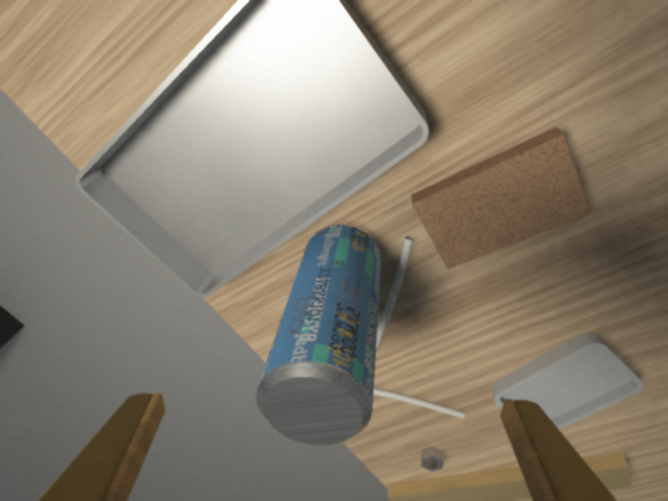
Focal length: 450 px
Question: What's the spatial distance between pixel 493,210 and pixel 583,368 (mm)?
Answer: 159 millimetres

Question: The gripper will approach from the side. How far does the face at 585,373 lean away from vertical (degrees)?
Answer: 90°

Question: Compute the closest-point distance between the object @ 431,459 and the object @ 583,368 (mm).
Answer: 80 millimetres

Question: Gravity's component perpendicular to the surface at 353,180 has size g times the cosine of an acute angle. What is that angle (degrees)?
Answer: 89°

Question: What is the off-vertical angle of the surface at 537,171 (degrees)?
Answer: 90°

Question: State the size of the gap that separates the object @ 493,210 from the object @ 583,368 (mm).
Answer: 101 millimetres

